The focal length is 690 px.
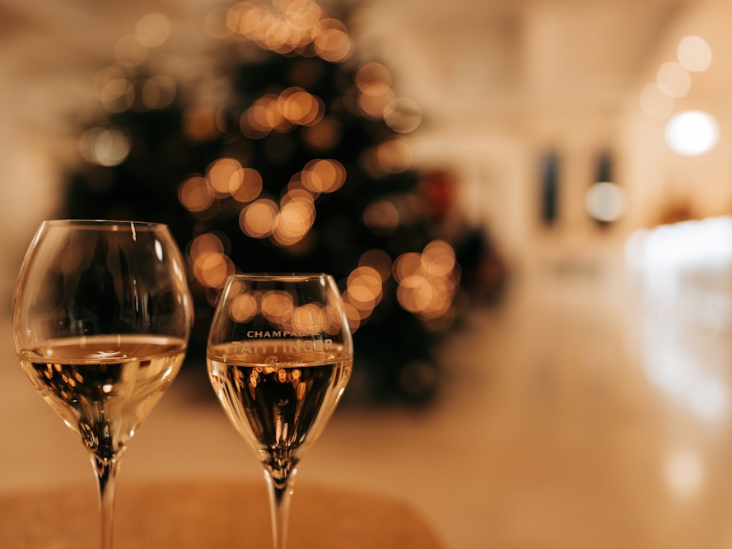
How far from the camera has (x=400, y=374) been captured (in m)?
3.22

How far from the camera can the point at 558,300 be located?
1011 centimetres

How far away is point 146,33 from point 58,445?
12.1ft

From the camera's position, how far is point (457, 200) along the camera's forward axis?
1403cm

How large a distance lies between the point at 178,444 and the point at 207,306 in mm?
623

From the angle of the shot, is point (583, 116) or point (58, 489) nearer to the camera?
point (58, 489)

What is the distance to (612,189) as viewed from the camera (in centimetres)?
1290

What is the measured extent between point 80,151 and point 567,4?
6.05 meters

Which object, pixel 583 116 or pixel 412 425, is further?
pixel 583 116

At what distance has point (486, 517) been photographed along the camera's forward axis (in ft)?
6.83

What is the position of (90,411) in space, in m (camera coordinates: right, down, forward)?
(-0.18, 0.09, 0.46)

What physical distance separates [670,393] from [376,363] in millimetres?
1763

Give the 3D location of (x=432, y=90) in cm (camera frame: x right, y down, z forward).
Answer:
(114, -314, 1177)

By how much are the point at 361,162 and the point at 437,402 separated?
4.17 ft

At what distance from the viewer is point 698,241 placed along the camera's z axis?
7404 mm

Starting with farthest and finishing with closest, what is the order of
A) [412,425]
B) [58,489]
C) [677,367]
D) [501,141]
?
[501,141]
[677,367]
[412,425]
[58,489]

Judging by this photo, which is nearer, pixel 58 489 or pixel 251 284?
pixel 251 284

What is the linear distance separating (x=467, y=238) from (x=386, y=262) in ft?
13.1

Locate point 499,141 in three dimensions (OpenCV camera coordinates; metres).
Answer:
(2.74, -2.74, 14.16)

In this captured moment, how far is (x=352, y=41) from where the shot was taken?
10.2 ft

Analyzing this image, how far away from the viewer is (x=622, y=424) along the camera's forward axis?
3.14 metres

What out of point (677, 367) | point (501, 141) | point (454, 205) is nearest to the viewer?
point (677, 367)

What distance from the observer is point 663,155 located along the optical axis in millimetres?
10571
